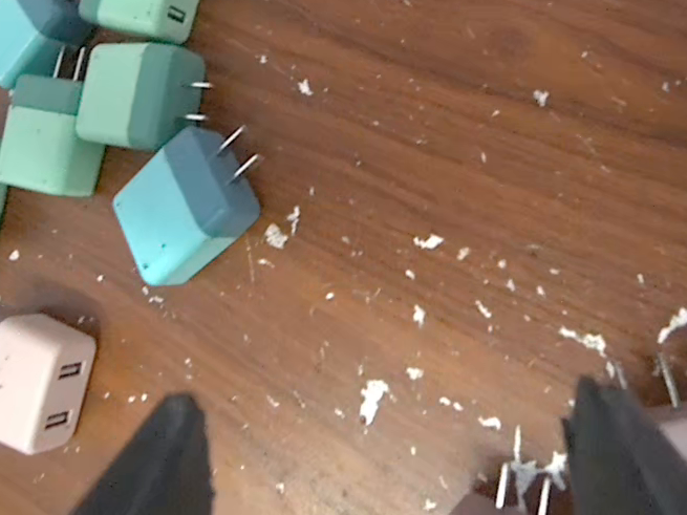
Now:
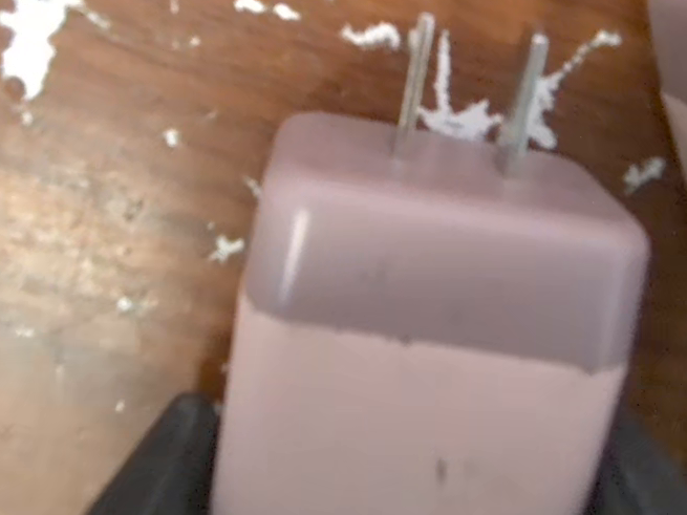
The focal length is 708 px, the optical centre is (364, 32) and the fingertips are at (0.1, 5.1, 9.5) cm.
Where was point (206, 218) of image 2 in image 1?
[422, 489]
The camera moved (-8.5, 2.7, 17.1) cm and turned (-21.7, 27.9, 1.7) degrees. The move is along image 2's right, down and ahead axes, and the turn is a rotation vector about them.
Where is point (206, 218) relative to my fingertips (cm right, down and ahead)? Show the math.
Same point in image 1: (422, 489)
Lens distortion: small
With the camera's turn undone = (422, 489) rotated by (21.7, -27.9, -1.7) degrees = (84, 190)
Disparity in x = 84 − 206 = -122 px
Pixels from centre = 84 − 364 = -280 px
Depth = (focal length × move right − pixels from centre × move ahead) / disparity = (708 × (-8.5) − (-280) × 17.1) / (-122) = (-6018 − (-4788)) / (-122) = -1230 / (-122) = 10.1 cm
Right of the camera ≈ -2.3 cm
Down from the camera ≈ 2.5 cm
Offset = (right, down, depth) − fingertips = (-2.3, 2.5, 10.1) − (0.1, 5.1, 9.5) = (-2.4, -2.6, 0.6) cm
Would closing now pinch that exact spot? no
